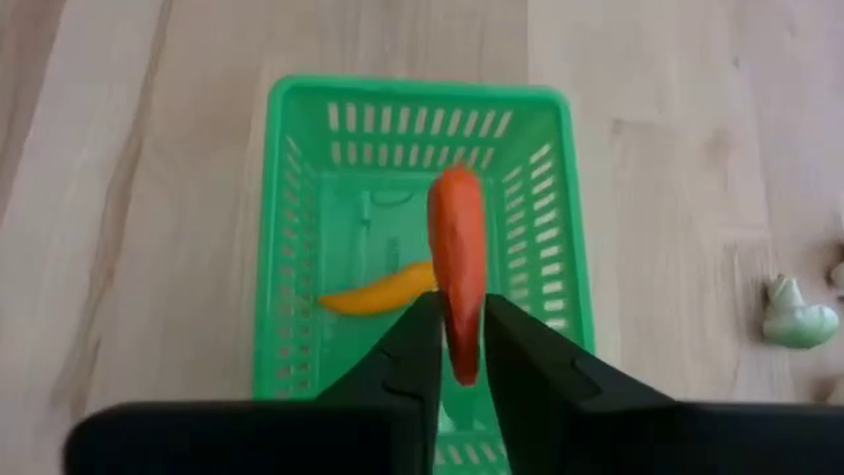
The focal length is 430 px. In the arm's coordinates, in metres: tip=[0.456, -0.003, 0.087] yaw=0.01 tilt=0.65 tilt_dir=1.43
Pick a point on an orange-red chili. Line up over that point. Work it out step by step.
Orange-red chili: pixel (458, 283)
Going straight down, the gripper lands at: (466, 313)
Gap right in the picture ~ -0.004 m
Gap up in the picture ~ 0.006 m
Picture right, in the arm's axes = (cos(yaw), sin(yaw)) = (cos(0.01), sin(0.01)) = (1.000, 0.010)
Picture up, in the arm's axes = (-sin(yaw), cos(yaw)) = (-0.010, 1.000)
Move = gap right * picture right + gap up * picture up = -0.004 * (1.000, 0.010) + 0.006 * (-0.010, 1.000) = (-0.004, 0.006) m
New position = tip + move = (0.456, -0.003) + (-0.004, 0.006) = (0.452, 0.003) m
Length of the move = sqrt((-0.004)**2 + 0.006**2) = 0.007 m
Lined up to begin with (within 0.02 m)? 0.007 < 0.02, so yes
